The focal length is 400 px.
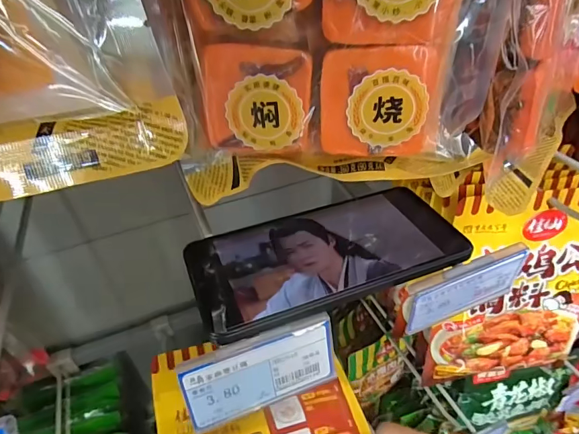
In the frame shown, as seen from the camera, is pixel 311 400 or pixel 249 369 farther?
pixel 311 400

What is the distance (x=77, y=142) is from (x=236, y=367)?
0.13 metres

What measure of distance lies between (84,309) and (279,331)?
0.51 meters

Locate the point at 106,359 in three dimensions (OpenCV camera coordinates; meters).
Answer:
(-0.298, 0.233, 0.659)

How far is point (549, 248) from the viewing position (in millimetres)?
386

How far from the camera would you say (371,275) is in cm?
22.8

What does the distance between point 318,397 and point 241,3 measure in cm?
31.7

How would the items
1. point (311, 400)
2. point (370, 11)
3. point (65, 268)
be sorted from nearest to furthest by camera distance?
point (370, 11) → point (311, 400) → point (65, 268)

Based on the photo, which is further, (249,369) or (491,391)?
(491,391)

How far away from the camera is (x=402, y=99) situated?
197 mm

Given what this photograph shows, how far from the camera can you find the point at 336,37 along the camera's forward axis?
185 mm

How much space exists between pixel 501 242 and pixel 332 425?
22.4cm

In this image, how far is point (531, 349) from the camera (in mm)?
451

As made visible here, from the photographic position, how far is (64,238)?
0.54 metres

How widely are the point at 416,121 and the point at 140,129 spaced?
0.14 meters

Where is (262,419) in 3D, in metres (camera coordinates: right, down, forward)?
(-0.023, 0.168, 0.335)

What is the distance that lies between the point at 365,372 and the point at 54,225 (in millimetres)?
524

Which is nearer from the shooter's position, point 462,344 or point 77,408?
point 462,344

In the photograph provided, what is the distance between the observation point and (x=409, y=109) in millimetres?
199

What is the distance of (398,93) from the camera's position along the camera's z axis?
19.5 cm

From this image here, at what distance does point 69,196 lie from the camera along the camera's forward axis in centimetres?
50.9

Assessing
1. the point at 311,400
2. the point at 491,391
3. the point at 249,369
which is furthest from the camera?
the point at 491,391

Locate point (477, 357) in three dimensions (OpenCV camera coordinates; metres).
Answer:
(0.210, 0.158, 0.453)
